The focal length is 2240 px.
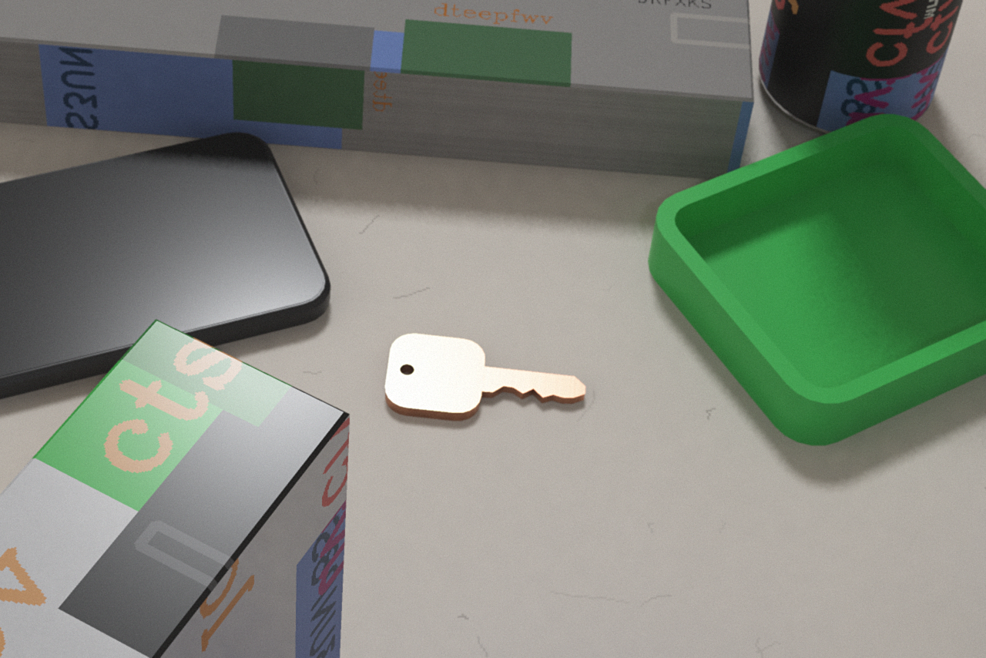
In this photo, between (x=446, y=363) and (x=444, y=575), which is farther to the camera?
(x=446, y=363)

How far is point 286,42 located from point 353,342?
8.9cm

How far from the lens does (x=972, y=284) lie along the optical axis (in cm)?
62.1

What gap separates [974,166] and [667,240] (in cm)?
11.0

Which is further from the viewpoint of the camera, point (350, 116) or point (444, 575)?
point (350, 116)

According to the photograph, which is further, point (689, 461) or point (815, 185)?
point (815, 185)

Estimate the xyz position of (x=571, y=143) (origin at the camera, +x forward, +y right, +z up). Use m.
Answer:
(0.635, 0.022, 0.053)

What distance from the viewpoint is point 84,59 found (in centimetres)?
61.8

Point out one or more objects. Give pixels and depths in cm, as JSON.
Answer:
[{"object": "key", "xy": [461, 379], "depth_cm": 58.5}]

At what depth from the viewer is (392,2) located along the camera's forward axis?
0.634 metres

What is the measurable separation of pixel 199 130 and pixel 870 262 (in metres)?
0.193

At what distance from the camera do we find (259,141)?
63.0cm

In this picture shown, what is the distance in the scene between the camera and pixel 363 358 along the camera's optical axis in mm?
592

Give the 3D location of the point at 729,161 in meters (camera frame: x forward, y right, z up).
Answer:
(0.638, 0.067, 0.048)

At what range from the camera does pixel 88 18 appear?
0.621 m

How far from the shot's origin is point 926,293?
0.618 meters

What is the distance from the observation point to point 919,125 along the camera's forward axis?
0.640 metres

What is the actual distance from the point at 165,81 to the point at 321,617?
25.4 cm
